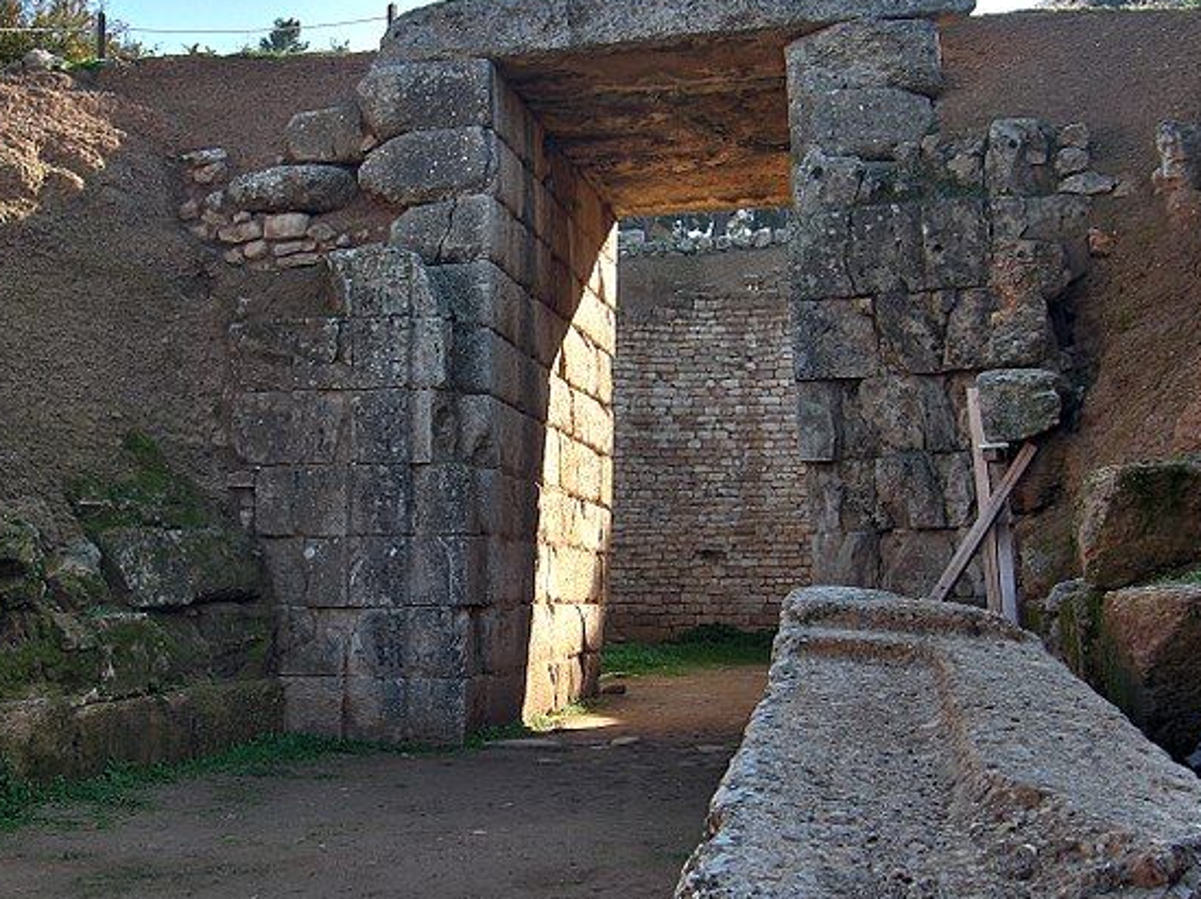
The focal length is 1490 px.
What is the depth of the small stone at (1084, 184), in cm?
846.9
